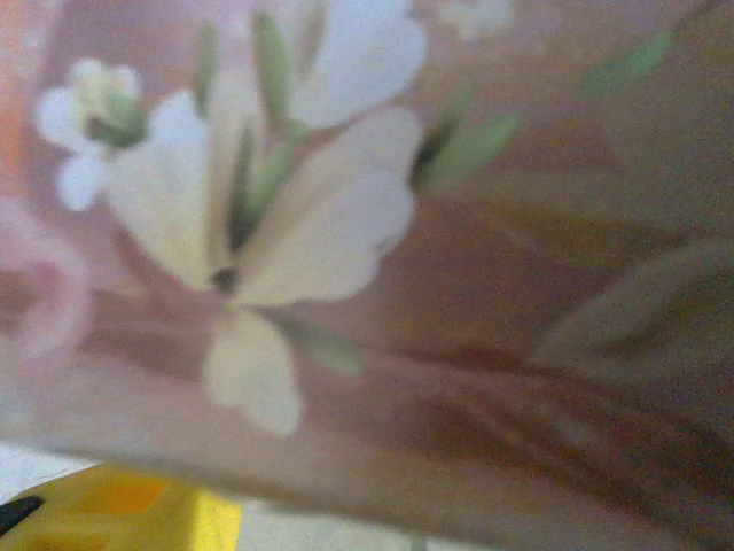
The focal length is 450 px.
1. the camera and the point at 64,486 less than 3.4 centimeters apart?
nope
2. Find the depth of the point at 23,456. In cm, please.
16.5 centimeters
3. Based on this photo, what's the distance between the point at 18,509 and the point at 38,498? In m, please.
0.003 meters
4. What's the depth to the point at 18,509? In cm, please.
6.1 centimeters
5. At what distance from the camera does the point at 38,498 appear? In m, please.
0.064 meters
